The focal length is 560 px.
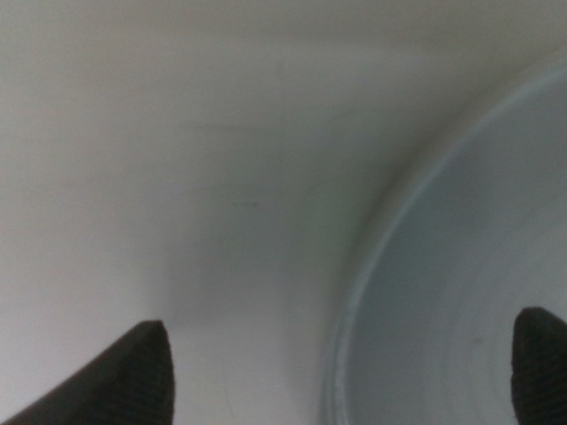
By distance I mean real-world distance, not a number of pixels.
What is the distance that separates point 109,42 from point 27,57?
0.014m

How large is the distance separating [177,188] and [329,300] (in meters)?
0.044

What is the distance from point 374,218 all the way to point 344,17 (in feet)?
0.144

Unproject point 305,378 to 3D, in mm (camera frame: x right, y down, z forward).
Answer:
(5, 41, 137)

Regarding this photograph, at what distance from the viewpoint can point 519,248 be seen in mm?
137

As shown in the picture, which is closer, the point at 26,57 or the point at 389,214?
the point at 26,57

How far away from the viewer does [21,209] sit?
0.372 ft

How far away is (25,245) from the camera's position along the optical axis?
115mm

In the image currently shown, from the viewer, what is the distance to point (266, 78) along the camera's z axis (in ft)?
0.374

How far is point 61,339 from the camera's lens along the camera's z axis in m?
0.122

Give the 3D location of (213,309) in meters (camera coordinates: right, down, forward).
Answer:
(-0.016, 0.022, 0.127)

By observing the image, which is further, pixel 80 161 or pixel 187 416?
pixel 187 416

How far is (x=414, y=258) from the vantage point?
131mm

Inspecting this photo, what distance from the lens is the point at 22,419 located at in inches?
3.30

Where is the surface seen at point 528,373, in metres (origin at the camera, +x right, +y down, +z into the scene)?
(0.048, 0.032, 0.107)

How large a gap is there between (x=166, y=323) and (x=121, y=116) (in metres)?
0.045

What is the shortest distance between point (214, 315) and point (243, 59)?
0.183 feet

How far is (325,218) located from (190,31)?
47mm

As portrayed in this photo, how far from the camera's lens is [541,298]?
0.463 ft

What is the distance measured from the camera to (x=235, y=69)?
0.112 meters
